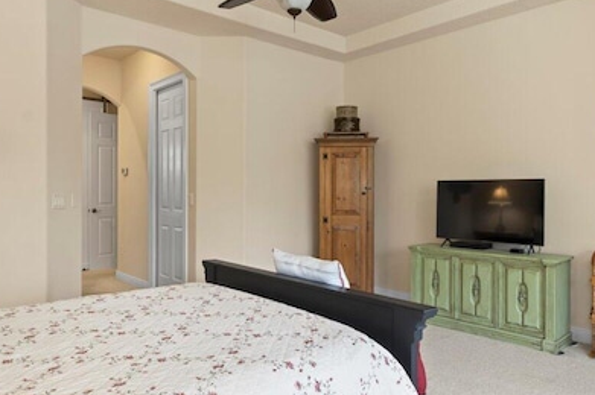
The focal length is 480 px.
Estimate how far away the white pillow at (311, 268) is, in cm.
252.7
